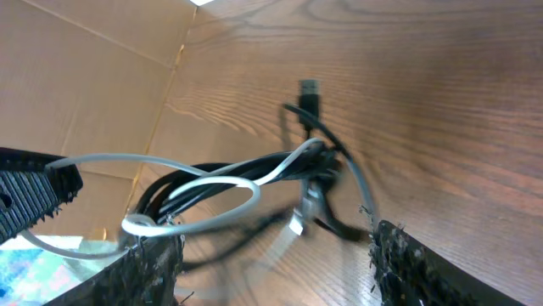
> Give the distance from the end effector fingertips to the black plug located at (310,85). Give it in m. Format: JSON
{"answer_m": 0.381}
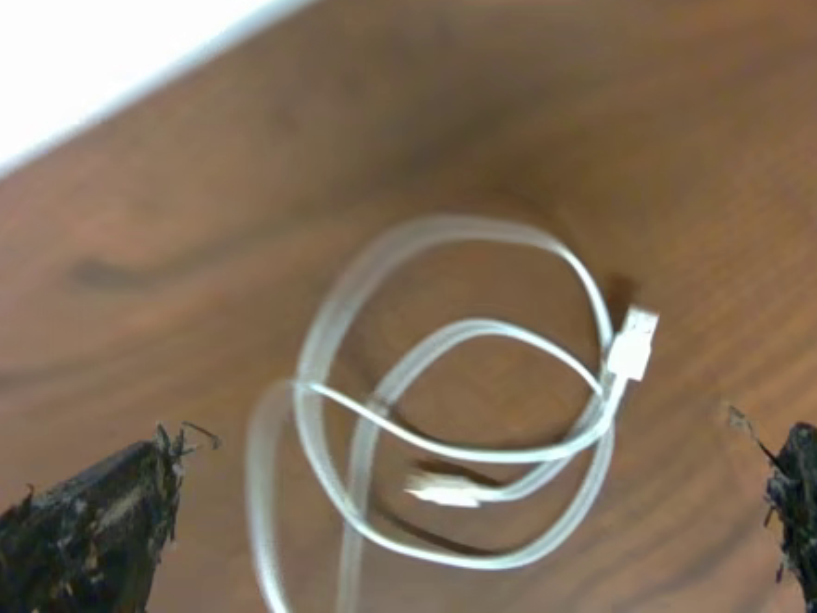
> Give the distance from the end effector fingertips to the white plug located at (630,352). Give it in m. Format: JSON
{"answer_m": 0.162}
